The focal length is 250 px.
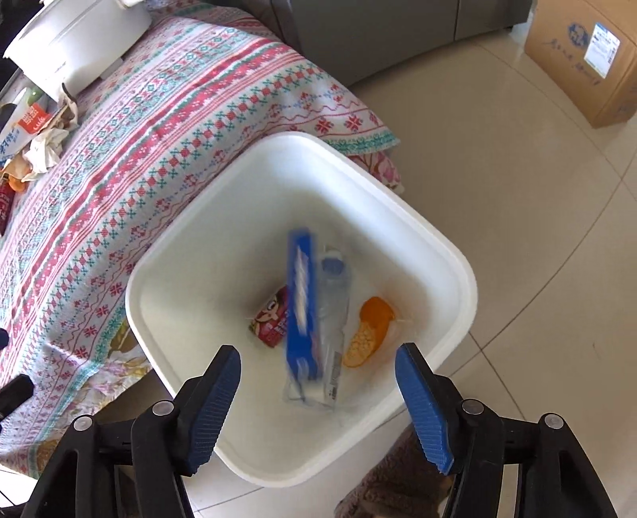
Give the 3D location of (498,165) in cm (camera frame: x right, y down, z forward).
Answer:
(33.9, -18.9, 42.8)

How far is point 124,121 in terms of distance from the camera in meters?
0.22

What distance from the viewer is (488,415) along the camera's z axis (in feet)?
0.21

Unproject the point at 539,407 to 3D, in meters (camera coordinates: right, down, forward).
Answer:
(0.391, 0.249, 0.336)

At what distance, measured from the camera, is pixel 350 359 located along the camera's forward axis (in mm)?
361

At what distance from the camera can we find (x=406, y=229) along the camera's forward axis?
0.667 ft

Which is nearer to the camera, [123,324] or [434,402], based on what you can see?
[434,402]

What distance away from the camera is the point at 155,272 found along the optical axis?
0.735 feet

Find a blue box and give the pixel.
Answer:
[302,303]

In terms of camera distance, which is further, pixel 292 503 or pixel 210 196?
pixel 292 503

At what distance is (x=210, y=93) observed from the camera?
197mm

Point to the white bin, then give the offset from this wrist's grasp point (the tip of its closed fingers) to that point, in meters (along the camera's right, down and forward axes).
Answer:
(458, 271), offset (0.095, -0.033, 0.047)

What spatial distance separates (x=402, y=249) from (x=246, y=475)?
219mm

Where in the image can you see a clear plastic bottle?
(332,314)

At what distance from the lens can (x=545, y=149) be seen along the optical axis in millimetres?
439

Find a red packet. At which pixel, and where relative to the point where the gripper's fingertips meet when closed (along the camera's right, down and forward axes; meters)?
(270, 322), offset (-0.067, 0.042, 0.250)

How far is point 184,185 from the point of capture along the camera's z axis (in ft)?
0.64

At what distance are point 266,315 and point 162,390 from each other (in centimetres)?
28.7

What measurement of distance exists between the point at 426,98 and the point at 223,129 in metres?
0.48

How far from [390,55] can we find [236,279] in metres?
0.50

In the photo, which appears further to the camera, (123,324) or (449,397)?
(123,324)
